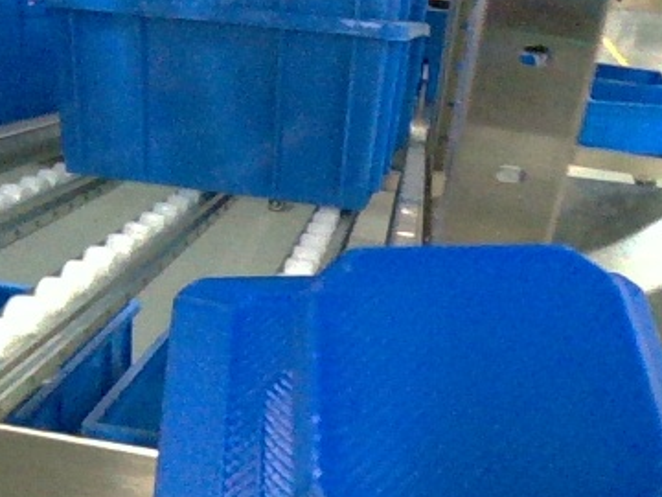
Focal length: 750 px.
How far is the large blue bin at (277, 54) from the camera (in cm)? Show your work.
Real size ≈ 31.7 cm
Opposite edges: (68, 54), (407, 54)
Apparent size = 407 - 68 = 339 px
Depth = focal length * real size / apparent size = 750 * 31.7 / 339 = 70.1 cm
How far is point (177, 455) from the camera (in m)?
0.064
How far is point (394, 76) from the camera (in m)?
0.699
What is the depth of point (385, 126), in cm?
70.5
